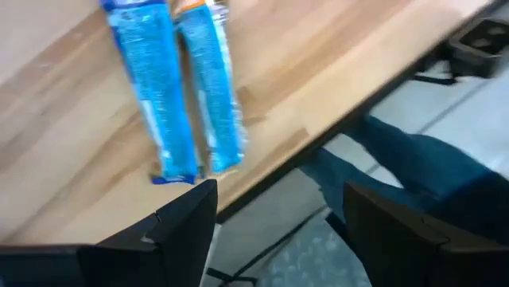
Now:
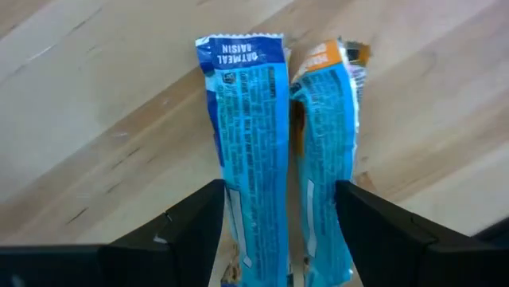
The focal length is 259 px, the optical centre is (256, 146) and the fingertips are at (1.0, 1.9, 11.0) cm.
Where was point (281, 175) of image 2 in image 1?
[176, 85]
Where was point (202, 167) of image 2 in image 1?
[118, 86]
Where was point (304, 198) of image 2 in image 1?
[198, 103]
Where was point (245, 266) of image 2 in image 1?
[164, 158]
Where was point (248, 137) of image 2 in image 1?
[148, 59]
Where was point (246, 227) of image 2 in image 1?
[158, 124]
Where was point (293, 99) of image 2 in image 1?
[176, 30]
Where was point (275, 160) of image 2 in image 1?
[171, 75]
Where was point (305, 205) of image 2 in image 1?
[200, 108]
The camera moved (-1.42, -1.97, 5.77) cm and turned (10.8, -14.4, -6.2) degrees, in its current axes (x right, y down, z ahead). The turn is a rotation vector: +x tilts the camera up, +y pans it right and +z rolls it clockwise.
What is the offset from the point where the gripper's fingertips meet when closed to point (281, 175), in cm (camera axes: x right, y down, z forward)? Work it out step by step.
Same point in image 1: (176, 85)
Lens distortion: small
With the camera's turn undone = (176, 85) rotated by (-10.8, 14.4, 6.2) degrees = (249, 132)
Disparity in y = 132 − 175 = -43 px
Pixels from centre = 132 − 146 = -14 px
Depth = (focal length × move down − pixels from centre × move ahead) ÷ disparity = (259 × (-1.97) − (-14) × 5.77) ÷ (-43) = (-510.23 − (-80.78)) ÷ (-43) = -429.45 ÷ (-43) = 10.0 cm
Right of the camera = (x − centre x) × depth ÷ focal length = (281 − 256) × 10.0 ÷ 259 = 1.0 cm
Down from the camera = (y − centre y) × depth ÷ focal length = (175 − 146) × 10.0 ÷ 259 = 1.1 cm
Offset = (right, down, depth) − fingertips = (1.0, 1.1, 10.0) − (1.0, 1.9, 11.0) = (0.0, -0.8, -1.0) cm
Would the fingertips close on that exact spot? maybe
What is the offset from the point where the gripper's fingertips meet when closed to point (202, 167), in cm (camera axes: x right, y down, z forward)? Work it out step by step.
Same point in image 1: (118, 86)
Lens distortion: small
With the camera's turn undone = (118, 86) rotated by (-10.8, 14.4, 6.2) degrees = (199, 130)
Disparity in y = 130 − 167 = -37 px
Pixels from centre = 130 − 146 = -16 px
Depth = (focal length × move down − pixels from centre × move ahead) ÷ disparity = (259 × (-1.97) − (-16) × 5.77) ÷ (-37) = (-510.23 − (-92.32)) ÷ (-37) = -417.91 ÷ (-37) = 11.3 cm
Right of the camera = (x − centre x) × depth ÷ focal length = (202 − 256) × 11.3 ÷ 259 = -2.4 cm
Down from the camera = (y − centre y) × depth ÷ focal length = (167 − 146) × 11.3 ÷ 259 = 0.9 cm
Offset = (right, down, depth) − fingertips = (-2.4, 0.9, 11.3) − (1.0, 1.9, 11.0) = (-3.4, -1.0, 0.3) cm
Would the fingertips close on that exact spot? maybe
